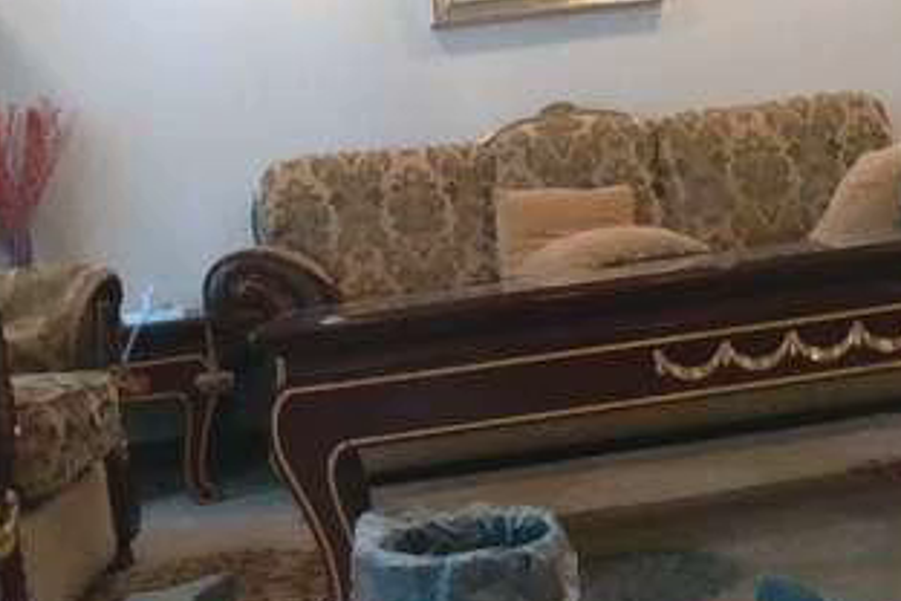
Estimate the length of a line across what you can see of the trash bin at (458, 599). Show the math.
Physical span ≈ 24.4 cm
Edge pixels: (356, 599), (576, 599)
Span in pixels = 576 - 356 = 220 px
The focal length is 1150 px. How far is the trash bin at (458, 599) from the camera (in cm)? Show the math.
Distance = focal length × physical span / span in pixels = 1150 × 24.4 / 220 = 127.5 cm
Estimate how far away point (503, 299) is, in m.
1.725
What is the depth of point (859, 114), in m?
3.708
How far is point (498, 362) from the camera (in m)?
1.803
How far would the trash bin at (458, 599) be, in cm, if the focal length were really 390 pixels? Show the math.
Distance = focal length × physical span / span in pixels = 390 × 24.4 / 220 = 43.3 cm
